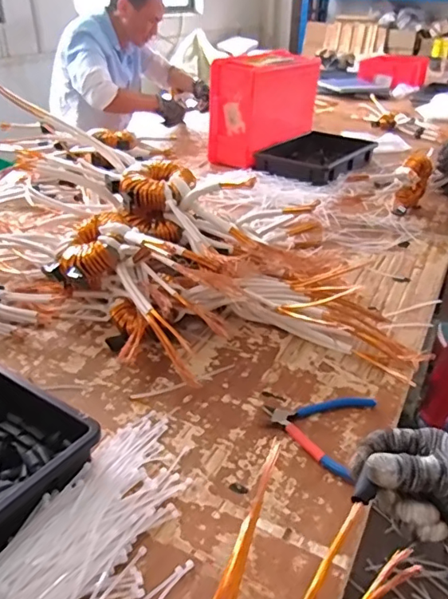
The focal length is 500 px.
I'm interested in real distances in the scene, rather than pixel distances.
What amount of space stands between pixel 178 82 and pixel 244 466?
177.1 centimetres

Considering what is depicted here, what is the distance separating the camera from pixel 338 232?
112.3cm

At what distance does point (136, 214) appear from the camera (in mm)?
800

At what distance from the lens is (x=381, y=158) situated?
1.683 meters

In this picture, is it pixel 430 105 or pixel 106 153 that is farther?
pixel 430 105

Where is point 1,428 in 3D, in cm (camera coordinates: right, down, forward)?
(-26.3, 15.2, 59.9)

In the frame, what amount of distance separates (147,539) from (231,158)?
1.213 metres

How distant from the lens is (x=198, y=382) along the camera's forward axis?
689mm

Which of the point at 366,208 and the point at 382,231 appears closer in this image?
the point at 382,231

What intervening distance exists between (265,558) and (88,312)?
49.1 centimetres

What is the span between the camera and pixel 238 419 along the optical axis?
0.644 m

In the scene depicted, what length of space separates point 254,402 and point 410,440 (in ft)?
0.972

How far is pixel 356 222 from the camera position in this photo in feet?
3.871

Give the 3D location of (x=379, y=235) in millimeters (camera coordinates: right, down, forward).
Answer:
(345, -143, 1117)

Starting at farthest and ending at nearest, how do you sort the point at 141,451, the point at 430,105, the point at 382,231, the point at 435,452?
the point at 430,105 → the point at 382,231 → the point at 141,451 → the point at 435,452

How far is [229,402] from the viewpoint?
2.198 feet

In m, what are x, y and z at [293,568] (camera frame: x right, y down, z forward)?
(0.065, 0.251, 0.480)

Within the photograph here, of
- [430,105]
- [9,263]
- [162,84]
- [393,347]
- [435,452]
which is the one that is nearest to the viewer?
[435,452]

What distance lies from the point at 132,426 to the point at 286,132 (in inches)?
51.63

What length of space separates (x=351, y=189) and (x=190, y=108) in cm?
92.1

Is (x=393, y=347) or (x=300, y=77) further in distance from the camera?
(x=300, y=77)

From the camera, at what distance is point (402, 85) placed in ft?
8.522

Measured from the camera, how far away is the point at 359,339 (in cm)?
74.9
